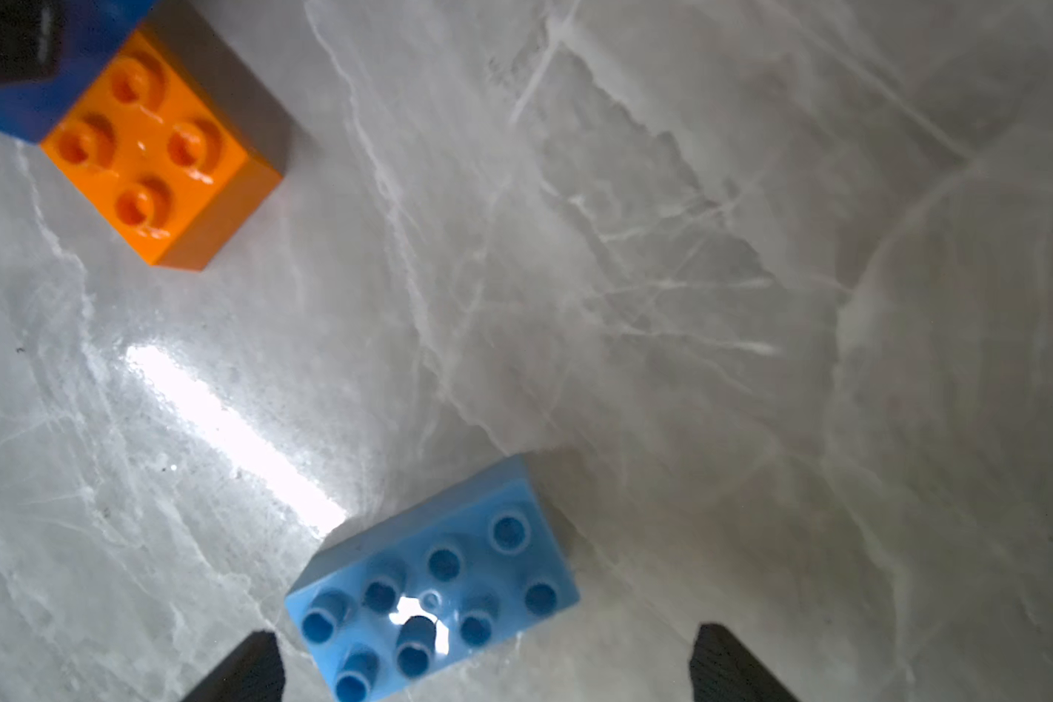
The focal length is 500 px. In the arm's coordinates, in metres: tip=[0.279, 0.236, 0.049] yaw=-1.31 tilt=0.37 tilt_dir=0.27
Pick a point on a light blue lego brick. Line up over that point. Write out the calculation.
Light blue lego brick: at (427, 589)
Going straight down, the gripper lands at: (479, 609)
Gap right in the image ≈ -0.012 m
Gap up in the image ≈ 0.003 m
Image right, in the arm's axes = (cos(yaw), sin(yaw)) = (cos(-1.31), sin(-1.31)) = (0.258, -0.966)
Image up, in the arm's axes = (-sin(yaw), cos(yaw)) = (0.966, 0.258)
Move = gap right × image right + gap up × image up = -0.012 × (0.258, -0.966) + 0.003 × (0.966, 0.258) = (0.000, 0.012) m
Goal = tip + move = (0.279, 0.236) + (0.000, 0.012) = (0.279, 0.248) m
Distance to move = √(0.000² + 0.012²) = 0.012 m
Lined up before the move (within 0.02 m)? 0.012 < 0.02, so yes
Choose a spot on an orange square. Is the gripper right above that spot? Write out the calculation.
Orange square: at (146, 147)
Going straight down, the gripper lands at: (479, 609)
Gap right in the image ≈ -0.071 m
Gap up in the image ≈ 0.094 m
Image right, in the arm's axes = (cos(yaw), sin(yaw)) = (cos(-1.31), sin(-1.31)) = (0.258, -0.966)
Image up, in the arm's axes = (-sin(yaw), cos(yaw)) = (0.966, 0.258)
Move = gap right × image right + gap up × image up = -0.071 × (0.258, -0.966) + 0.094 × (0.966, 0.258) = (0.072, 0.093) m
Goal = tip + move = (0.279, 0.236) + (0.072, 0.093) = (0.351, 0.329) m
Distance to move = √(0.072² + 0.093²) = 0.118 m
Lined up (within 0.02 m)? 0.118 ≥ 0.02, so no
